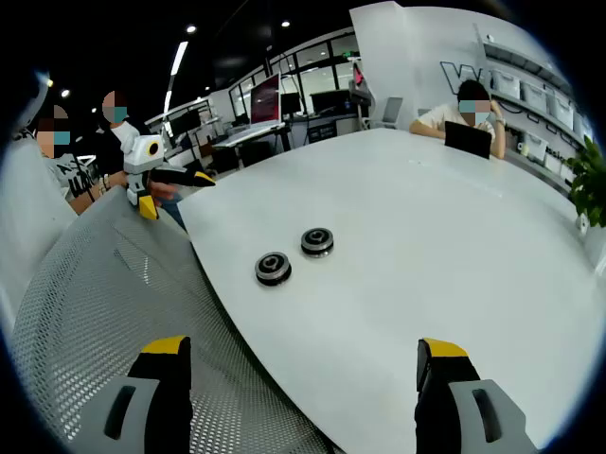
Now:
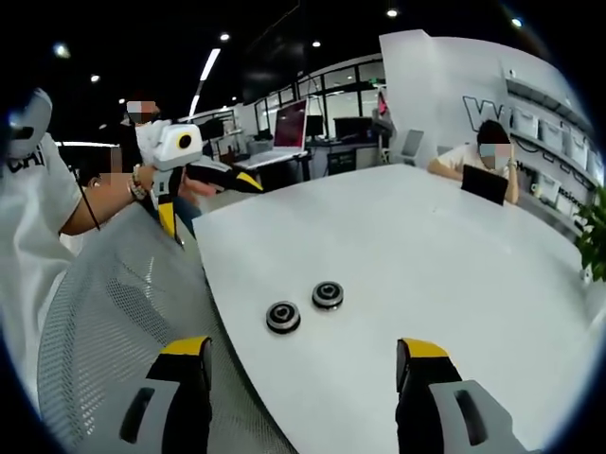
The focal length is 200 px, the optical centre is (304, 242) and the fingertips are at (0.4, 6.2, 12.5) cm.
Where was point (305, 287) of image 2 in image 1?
[292, 236]
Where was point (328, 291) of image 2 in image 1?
[316, 237]
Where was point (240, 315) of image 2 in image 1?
[228, 273]
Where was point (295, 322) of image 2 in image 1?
[286, 271]
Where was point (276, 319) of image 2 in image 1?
[266, 269]
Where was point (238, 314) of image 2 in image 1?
[226, 273]
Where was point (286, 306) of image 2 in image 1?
[275, 256]
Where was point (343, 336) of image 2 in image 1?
[337, 280]
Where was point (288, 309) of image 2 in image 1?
[277, 259]
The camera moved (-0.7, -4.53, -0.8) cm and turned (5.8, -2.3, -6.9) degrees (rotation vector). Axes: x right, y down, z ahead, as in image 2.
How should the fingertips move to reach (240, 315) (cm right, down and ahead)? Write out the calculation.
Same point in image 1: (228, 273)
Lens distortion: too large to triangulate
Depth by eye ≈ 25.9 cm
Right of the camera ≈ -9.1 cm
Down from the camera ≈ 10.3 cm
From the fingertips = (right, down, depth) − fingertips = (-9.1, 10.3, 25.9) − (0.4, 6.2, 12.5) = (-9.5, 4.1, 13.4) cm
Between the fingers? no
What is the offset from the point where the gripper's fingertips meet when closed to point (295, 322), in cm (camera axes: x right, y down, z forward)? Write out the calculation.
Same point in image 1: (286, 271)
Lens distortion: too large to triangulate
Depth by eye ≈ 23.0 cm
Right of the camera ≈ -1.1 cm
Down from the camera ≈ 9.7 cm
From the fingertips = (right, down, depth) − fingertips = (-1.1, 9.7, 23.0) − (0.4, 6.2, 12.5) = (-1.5, 3.5, 10.5) cm
Between the fingers? no
